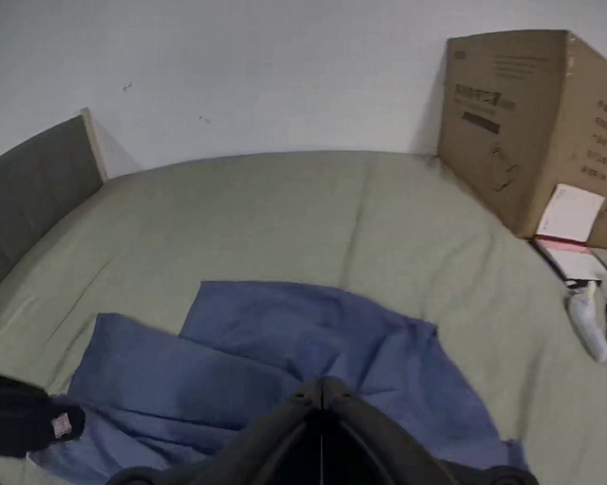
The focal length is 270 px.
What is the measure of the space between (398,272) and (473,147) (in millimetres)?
578

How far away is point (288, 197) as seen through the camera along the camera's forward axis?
640 millimetres

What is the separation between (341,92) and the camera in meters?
0.879

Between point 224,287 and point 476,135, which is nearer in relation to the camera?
point 224,287

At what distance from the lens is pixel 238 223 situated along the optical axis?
0.553m

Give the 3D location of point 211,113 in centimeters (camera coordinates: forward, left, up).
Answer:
(93.7, 36.3, 51.4)

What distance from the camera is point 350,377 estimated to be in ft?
0.869

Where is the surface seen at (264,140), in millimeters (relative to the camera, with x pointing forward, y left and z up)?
(996, 153, 404)

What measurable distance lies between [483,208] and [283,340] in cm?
61.3

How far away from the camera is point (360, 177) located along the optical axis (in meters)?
0.737

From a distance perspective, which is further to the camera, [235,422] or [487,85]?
[487,85]

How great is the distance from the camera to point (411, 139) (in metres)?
0.955

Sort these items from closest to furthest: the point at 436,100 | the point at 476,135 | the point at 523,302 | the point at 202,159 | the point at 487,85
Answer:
the point at 523,302, the point at 487,85, the point at 476,135, the point at 436,100, the point at 202,159

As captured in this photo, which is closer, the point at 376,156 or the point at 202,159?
the point at 376,156

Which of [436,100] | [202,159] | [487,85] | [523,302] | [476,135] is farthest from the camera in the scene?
[202,159]

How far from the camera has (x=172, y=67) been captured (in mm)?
821

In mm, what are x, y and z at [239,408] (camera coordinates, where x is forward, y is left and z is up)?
(241, 72, -175)

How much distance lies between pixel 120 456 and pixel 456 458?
0.360m

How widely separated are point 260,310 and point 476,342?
0.300 metres

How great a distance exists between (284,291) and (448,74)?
0.984 metres

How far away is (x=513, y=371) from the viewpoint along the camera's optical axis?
0.237 meters

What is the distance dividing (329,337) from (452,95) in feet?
3.120

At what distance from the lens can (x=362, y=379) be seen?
0.261 meters
